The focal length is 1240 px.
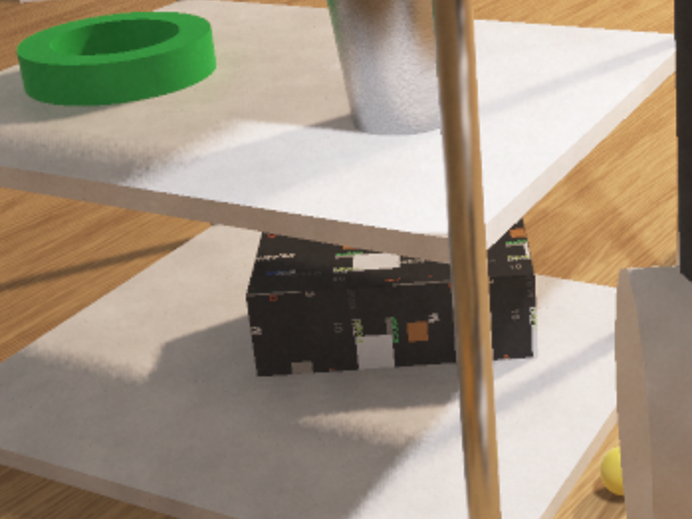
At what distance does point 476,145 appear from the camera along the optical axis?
0.476 metres

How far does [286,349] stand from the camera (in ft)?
2.513

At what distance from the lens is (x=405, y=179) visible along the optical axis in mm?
565

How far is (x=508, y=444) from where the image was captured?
2.238 feet

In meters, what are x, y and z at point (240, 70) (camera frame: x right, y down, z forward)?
(-0.062, -0.113, 0.744)

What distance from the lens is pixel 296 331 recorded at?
2.495 feet

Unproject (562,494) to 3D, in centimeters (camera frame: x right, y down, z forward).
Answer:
(11.3, 12.3, 64.7)

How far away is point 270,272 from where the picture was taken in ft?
2.544

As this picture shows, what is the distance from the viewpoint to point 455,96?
46.5cm

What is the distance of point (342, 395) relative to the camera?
747 mm

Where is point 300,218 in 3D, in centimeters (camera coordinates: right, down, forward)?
(-2.0, -1.8, 54.2)

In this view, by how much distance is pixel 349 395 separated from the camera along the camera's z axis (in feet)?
2.447
